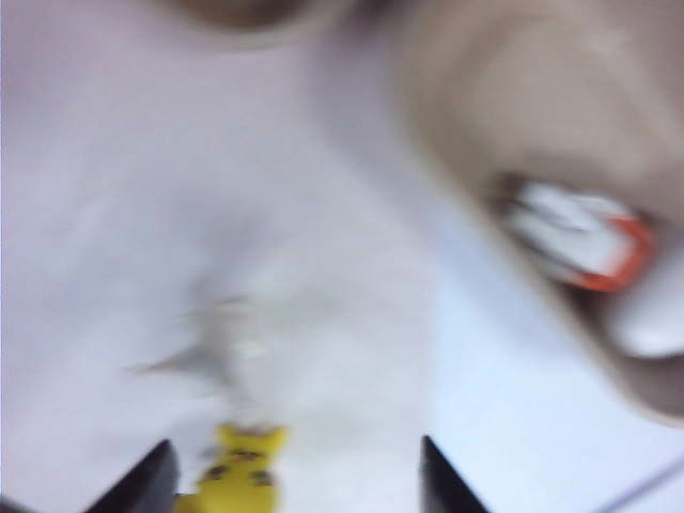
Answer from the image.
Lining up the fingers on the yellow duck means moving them 1.4 inches left and 3.5 inches down.
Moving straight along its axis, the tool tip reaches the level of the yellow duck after 1.9 inches.
